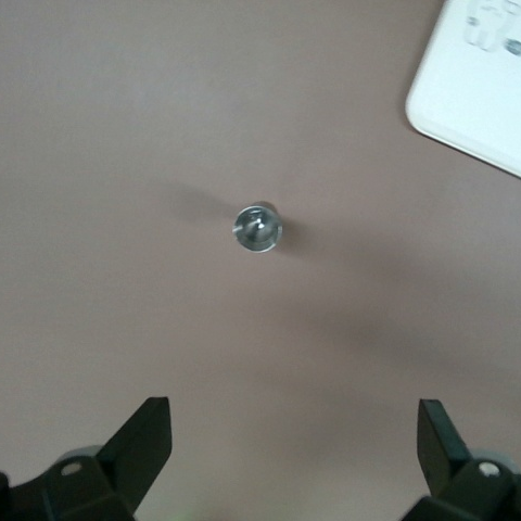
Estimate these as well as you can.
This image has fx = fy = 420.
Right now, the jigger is 30 cm from the gripper tips.
